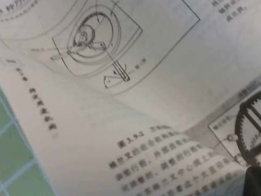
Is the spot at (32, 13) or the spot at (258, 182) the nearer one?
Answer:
spot at (258, 182)
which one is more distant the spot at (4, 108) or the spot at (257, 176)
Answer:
spot at (4, 108)
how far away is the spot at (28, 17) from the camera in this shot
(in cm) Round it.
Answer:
25
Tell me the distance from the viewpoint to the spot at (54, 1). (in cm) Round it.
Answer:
24
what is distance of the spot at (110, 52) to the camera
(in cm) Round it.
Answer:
22
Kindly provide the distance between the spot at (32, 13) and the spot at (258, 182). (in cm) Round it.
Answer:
21
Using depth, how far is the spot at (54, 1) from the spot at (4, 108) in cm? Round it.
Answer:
11
